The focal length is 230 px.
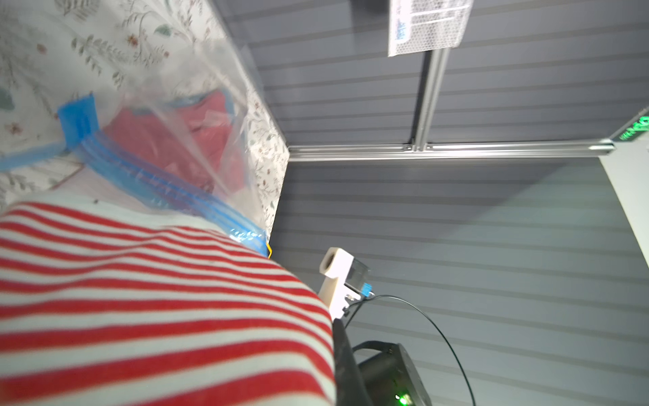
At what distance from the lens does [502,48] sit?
47.1 centimetres

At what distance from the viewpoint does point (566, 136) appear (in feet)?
2.10

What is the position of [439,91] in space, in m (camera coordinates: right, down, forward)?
(0.293, -0.265, 0.578)

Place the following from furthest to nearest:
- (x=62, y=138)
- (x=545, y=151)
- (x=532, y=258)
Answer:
(x=545, y=151) → (x=532, y=258) → (x=62, y=138)

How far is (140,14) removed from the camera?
1.062 ft

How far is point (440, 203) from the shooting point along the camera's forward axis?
68.3 centimetres

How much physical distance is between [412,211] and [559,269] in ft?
1.17

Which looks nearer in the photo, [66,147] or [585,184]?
[66,147]

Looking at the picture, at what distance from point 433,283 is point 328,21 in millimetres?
635

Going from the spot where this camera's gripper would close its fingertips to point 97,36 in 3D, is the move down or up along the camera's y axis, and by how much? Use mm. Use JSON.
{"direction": "up", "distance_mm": 241}

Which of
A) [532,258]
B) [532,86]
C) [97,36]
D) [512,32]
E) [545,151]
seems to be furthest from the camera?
[545,151]

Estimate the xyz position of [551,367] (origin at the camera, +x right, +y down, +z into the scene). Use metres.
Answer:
(0.484, 0.330, 0.484)

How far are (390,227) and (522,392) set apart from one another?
1.414 feet

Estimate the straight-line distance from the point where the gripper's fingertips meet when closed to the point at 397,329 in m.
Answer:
0.57

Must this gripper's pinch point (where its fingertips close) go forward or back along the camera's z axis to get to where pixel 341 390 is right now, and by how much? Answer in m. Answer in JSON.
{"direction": "back", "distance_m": 0.034}

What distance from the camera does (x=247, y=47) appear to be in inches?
21.92

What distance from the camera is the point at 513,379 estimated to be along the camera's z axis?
48.9 centimetres

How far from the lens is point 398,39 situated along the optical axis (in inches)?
14.54

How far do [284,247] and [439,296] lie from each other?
1.509ft

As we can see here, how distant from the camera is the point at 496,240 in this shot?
0.61 metres

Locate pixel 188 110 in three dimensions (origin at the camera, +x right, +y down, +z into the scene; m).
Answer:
(-0.236, -0.149, 0.395)

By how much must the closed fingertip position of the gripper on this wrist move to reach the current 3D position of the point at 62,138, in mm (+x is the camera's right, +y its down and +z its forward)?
(-289, -116, 155)

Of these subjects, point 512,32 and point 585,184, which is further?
point 585,184

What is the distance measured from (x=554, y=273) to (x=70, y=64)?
0.94 metres

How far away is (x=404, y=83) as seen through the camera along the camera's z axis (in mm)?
576

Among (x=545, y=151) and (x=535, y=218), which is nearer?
(x=535, y=218)

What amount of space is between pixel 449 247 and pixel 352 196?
0.31m
